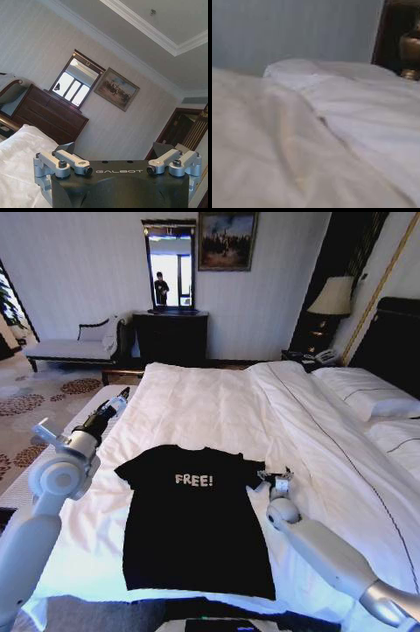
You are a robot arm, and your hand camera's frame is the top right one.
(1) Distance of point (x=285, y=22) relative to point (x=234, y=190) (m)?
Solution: Approx. 3.026 meters
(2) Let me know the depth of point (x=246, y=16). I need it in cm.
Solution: Approx. 325.6 centimeters
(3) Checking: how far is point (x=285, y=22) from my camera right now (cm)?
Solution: Approx. 332.8 centimeters
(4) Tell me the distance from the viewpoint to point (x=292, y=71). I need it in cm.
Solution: Approx. 120.4 centimeters
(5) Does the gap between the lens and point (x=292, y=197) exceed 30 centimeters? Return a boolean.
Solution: True
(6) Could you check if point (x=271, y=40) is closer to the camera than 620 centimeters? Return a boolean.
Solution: True
